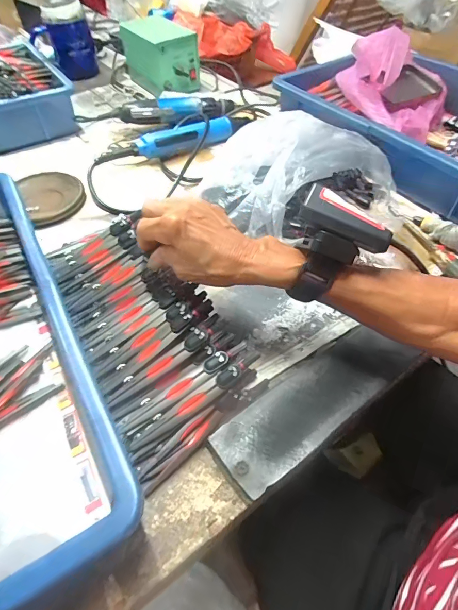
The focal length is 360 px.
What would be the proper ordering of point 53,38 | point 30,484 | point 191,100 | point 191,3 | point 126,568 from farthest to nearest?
point 191,3, point 53,38, point 191,100, point 30,484, point 126,568

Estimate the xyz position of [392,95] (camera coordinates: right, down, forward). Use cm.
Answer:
(28.9, -37.2, 63.9)

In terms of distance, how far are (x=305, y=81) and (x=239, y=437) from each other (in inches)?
24.73

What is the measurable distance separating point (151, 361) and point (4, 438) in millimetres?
134

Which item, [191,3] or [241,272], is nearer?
[241,272]

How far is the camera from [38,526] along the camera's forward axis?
25.9 centimetres

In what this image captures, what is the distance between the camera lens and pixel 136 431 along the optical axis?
11.51 inches

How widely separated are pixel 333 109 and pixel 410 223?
0.664 feet

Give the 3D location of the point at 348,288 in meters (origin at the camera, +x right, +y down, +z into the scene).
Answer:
(0.092, -0.013, 0.279)

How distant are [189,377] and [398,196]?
398 mm

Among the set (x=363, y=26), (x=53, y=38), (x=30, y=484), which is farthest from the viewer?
(x=363, y=26)

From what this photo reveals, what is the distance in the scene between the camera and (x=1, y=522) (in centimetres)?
26.2

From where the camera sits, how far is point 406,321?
273mm

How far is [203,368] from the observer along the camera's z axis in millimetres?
308

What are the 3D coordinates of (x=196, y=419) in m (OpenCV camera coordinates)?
(-0.027, 0.094, 0.297)

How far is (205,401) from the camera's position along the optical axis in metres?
0.295

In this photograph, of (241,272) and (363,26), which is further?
(363,26)

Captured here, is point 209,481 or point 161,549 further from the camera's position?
point 209,481

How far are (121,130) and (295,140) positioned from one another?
32.9 cm

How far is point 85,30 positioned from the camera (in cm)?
74.6

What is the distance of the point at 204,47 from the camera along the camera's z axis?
82.2cm

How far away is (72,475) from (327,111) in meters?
0.551

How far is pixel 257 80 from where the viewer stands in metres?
1.064
